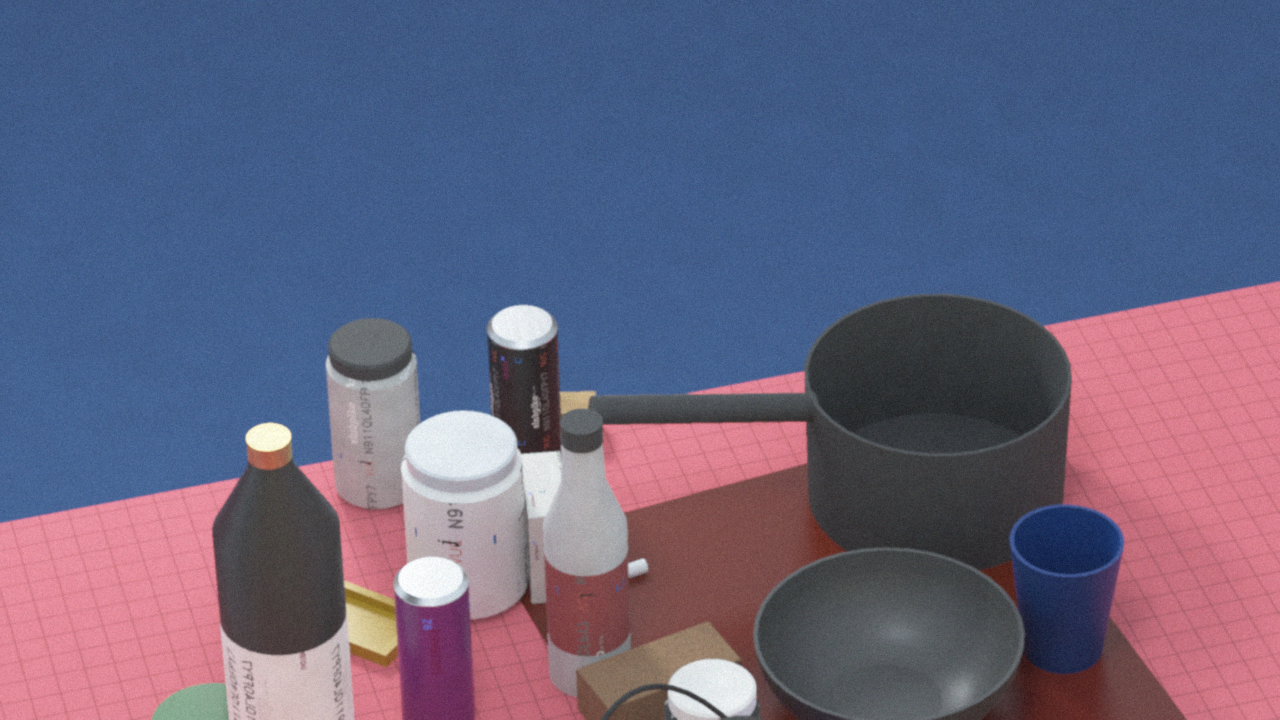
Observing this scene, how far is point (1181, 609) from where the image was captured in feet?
12.202

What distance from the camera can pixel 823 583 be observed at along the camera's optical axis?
12.048 ft

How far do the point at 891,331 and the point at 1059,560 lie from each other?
10.57 inches

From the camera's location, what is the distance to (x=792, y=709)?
356.2 centimetres

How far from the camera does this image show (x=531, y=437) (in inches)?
150.62

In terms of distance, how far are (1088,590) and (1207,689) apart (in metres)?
0.124

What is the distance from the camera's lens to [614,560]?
3.583 m

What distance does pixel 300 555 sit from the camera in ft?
11.207

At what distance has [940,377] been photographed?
12.739 ft

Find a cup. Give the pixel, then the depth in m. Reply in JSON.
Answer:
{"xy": [1065, 584], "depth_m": 3.595}

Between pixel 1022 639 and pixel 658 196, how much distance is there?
2.002 meters

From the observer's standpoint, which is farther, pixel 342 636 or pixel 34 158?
pixel 34 158

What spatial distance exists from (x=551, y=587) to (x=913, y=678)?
0.275 meters

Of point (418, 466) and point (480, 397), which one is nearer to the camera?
point (418, 466)

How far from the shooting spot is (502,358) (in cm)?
378.5

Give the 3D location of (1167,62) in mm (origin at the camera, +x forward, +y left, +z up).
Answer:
(5729, -600, 338)

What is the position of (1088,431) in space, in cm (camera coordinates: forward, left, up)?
(389.1, -34.6, -5.5)

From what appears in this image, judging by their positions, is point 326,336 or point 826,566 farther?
point 326,336

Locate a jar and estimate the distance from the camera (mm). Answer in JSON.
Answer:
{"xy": [468, 504], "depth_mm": 3650}
